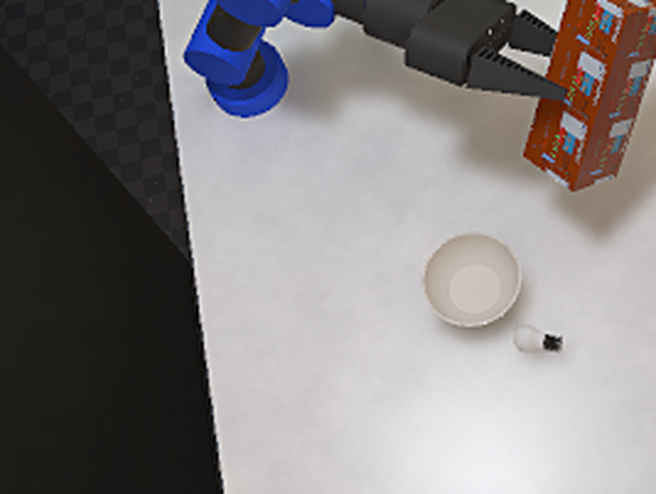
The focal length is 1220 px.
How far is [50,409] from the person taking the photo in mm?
1501

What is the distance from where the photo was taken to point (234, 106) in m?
1.386

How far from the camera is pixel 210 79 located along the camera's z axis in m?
1.360

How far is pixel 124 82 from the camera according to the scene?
8.174ft

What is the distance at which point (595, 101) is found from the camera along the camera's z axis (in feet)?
3.602

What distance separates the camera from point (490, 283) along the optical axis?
125.9 centimetres

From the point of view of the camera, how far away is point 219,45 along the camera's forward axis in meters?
1.297

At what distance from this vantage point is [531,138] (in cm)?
117.6

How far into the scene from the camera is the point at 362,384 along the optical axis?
125.4 centimetres
